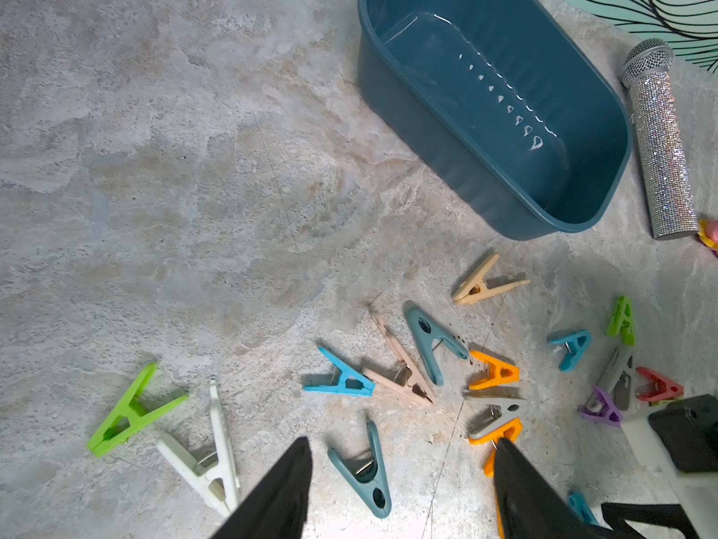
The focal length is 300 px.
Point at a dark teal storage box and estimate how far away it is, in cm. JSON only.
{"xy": [475, 75], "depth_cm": 30.6}
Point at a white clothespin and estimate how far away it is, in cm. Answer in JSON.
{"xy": [221, 497], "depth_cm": 18.2}
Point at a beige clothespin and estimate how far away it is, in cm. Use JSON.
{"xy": [472, 290], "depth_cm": 25.9}
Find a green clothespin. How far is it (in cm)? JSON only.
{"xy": [110, 435], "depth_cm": 17.0}
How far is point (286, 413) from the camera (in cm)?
20.2
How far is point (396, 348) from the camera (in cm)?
22.8
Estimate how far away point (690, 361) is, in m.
0.338
